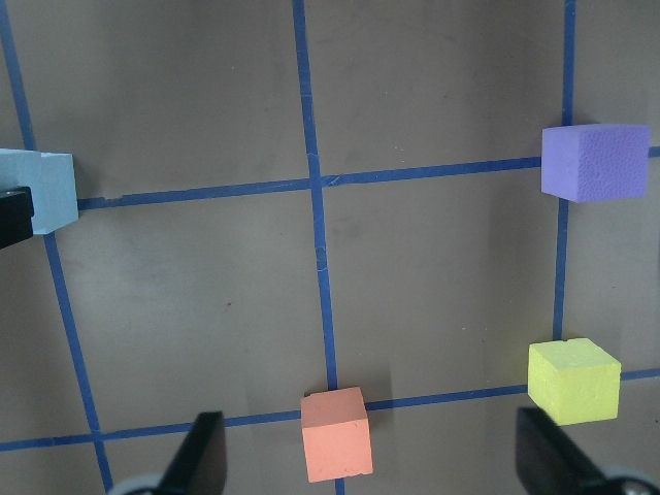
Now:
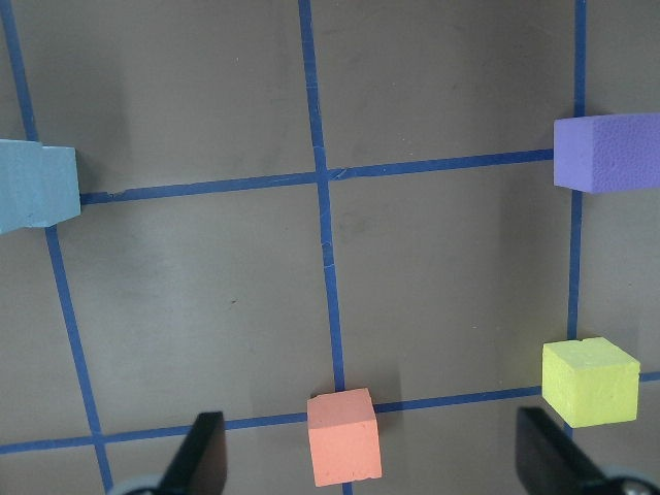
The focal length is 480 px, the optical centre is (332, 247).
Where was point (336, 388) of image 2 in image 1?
[329, 387]
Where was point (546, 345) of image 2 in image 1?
[532, 346]
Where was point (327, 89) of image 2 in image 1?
[321, 97]
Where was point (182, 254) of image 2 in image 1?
[178, 258]
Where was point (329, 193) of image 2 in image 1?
[323, 199]
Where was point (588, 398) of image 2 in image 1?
[571, 398]
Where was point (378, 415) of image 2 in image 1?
[370, 412]
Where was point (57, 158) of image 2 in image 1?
[55, 166]
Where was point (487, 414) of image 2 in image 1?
[475, 411]
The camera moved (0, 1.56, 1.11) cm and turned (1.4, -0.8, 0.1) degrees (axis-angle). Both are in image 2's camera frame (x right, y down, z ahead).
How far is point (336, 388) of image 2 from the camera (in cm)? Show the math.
Match in image 1: (329, 387)
Lens distortion: small
Without the rotation = (329, 387) rotated by (-1.4, 0.8, -0.1) degrees = (336, 400)
Shift in y = 400 - 388 = 12 px
Pixels from centre = 400 - 247 = 153 px
Depth = (focal length * move down - pixels from centre * move ahead) / shift = (480 * 1.56 - 153 * 1.11) / 12 = (748.8 - 169.83) / 12 = 578.97 / 12 = 48.2 cm
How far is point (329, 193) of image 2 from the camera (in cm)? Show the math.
Match in image 1: (323, 199)
Lens distortion: small
Without the rotation = (323, 199) rotated by (-1.4, 0.8, -0.1) degrees = (330, 211)
Shift in y = 211 - 193 = 18 px
Pixels from centre = 211 - 247 = -36 px
Depth = (focal length * move down - pixels from centre * move ahead) / shift = (480 * 1.56 - (-36) * 1.11) / 18 = (748.8 - (-39.96)) / 18 = 788.76 / 18 = 43.8 cm
